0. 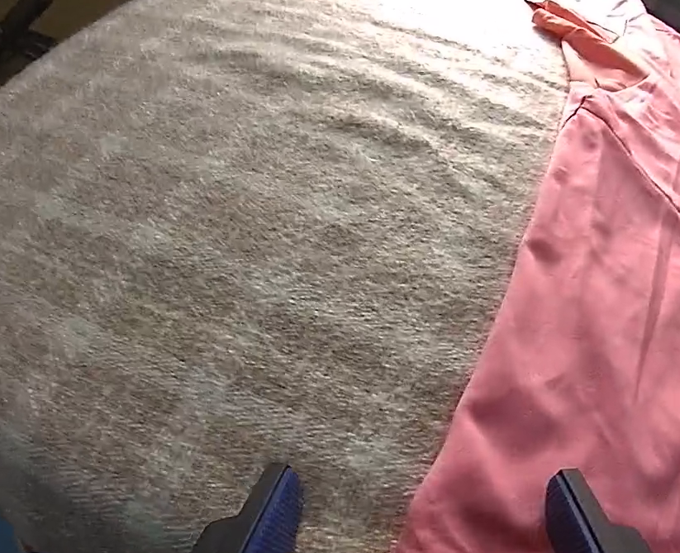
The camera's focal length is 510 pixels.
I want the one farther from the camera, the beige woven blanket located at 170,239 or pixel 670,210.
Looks like pixel 670,210.
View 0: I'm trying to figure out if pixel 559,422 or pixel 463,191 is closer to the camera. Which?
Pixel 559,422, it seems.
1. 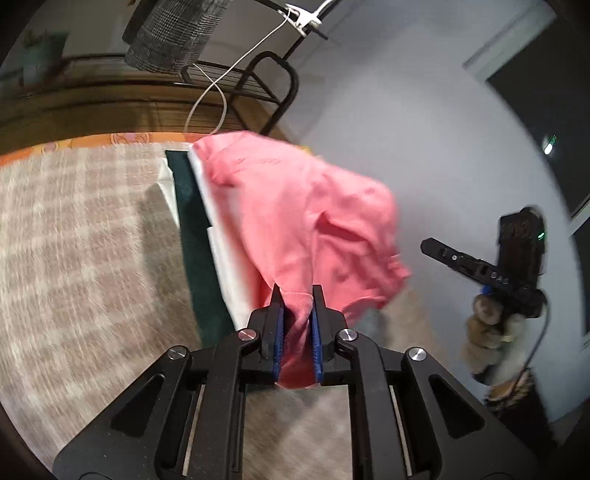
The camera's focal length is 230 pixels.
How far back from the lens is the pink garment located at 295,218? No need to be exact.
Estimated at 128 mm.
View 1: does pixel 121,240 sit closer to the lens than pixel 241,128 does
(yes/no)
Yes
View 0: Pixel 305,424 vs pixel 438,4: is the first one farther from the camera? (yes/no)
No
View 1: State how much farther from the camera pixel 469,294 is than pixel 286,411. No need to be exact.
Roughly 587 mm.
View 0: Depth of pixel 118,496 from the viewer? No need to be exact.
I'd say 113 mm.
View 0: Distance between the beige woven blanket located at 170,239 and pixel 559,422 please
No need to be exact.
Around 133 mm.
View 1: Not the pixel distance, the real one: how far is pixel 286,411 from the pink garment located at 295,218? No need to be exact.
Just about 153 mm.
